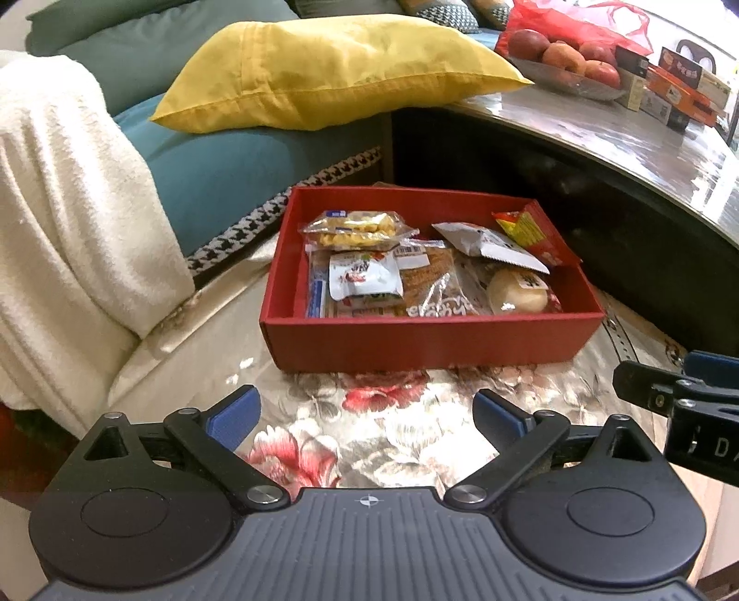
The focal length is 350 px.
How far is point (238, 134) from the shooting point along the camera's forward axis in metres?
0.312

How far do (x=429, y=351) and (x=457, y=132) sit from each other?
10.82 inches

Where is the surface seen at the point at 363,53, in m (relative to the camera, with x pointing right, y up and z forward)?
(-0.005, 0.275, 0.292)

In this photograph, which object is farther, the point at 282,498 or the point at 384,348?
the point at 384,348

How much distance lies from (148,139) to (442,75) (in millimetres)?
362

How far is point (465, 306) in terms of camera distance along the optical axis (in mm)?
294

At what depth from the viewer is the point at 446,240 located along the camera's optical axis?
40.0cm

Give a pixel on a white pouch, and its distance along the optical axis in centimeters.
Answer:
[364, 276], 27.7 centimeters

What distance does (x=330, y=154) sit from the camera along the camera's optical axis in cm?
39.2

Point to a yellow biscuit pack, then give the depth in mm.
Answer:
(353, 227), 306 mm

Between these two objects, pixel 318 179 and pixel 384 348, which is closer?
pixel 384 348

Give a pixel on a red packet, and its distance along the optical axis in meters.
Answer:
(530, 230), 0.291 meters

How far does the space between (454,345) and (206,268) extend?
25.1 cm

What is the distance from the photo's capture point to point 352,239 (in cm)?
30.7

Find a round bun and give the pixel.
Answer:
[517, 291]

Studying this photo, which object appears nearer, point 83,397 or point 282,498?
point 282,498

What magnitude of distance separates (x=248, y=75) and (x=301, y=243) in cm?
19.9

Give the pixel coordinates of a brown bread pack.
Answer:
(434, 288)

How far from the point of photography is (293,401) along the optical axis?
0.909 ft

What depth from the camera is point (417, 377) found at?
28.8 cm

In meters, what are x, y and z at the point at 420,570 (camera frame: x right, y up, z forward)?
(0.008, -0.040, 0.042)

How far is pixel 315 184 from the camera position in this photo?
393 mm

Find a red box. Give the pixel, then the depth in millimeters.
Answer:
[429, 342], 257 millimeters
